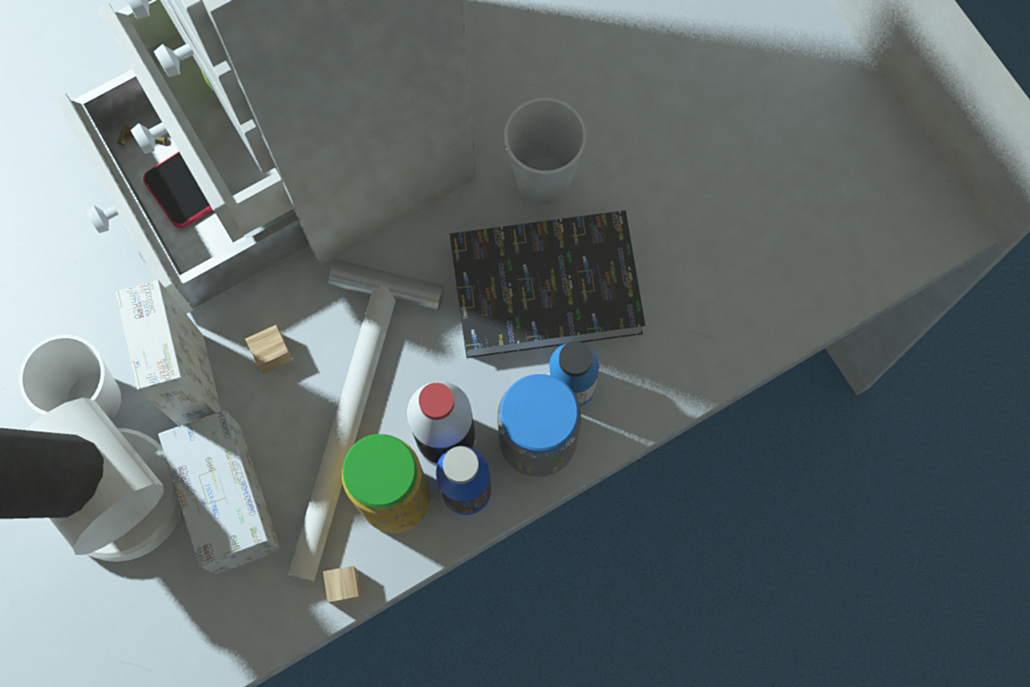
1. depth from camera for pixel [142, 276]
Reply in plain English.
Pixel [142, 276] appears at a camera distance of 139 cm.
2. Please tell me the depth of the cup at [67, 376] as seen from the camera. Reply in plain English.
The cup at [67, 376] appears at a camera distance of 134 cm.
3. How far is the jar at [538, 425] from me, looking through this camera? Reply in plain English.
The camera's distance to the jar at [538, 425] comes out to 122 cm.
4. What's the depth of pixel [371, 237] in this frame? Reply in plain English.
The photo places pixel [371, 237] at a depth of 140 cm.
